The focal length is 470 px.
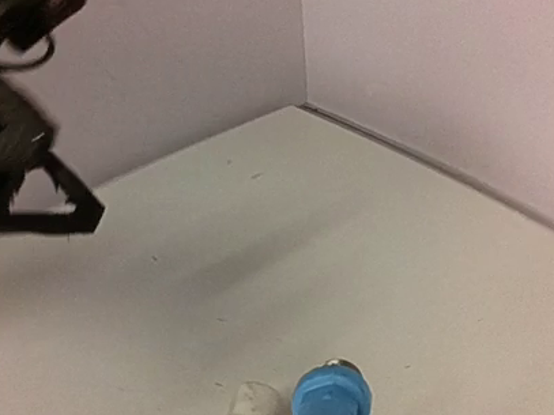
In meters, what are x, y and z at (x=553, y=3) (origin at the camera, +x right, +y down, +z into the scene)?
(0.317, -0.240, 0.443)

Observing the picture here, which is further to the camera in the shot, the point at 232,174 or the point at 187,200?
the point at 232,174

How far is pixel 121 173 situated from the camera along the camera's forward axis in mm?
710

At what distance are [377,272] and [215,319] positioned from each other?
17.5cm

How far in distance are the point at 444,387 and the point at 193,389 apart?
21.6cm

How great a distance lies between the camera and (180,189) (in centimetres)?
64.4

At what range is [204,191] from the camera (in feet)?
2.085

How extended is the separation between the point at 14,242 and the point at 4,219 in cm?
41.5

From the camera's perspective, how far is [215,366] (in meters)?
0.401

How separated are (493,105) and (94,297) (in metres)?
0.551

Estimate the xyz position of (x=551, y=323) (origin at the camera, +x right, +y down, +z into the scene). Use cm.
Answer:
(27.5, 11.2, 40.4)

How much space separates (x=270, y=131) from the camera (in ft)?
2.519

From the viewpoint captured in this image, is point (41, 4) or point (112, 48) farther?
point (112, 48)

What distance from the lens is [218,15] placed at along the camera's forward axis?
0.695 meters

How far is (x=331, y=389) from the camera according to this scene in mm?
145

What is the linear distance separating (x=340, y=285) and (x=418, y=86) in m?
0.359

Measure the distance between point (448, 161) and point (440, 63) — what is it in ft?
0.492

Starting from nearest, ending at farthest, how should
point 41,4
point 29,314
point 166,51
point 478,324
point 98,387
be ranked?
point 41,4 < point 98,387 < point 478,324 < point 29,314 < point 166,51

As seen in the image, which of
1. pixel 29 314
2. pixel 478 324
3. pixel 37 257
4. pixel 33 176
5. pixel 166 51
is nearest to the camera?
pixel 478 324

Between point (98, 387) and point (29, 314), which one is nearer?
point (98, 387)

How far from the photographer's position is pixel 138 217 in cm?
59.8

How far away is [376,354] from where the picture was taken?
0.399m

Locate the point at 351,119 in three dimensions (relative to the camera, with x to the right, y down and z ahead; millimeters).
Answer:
(133, -158, 819)
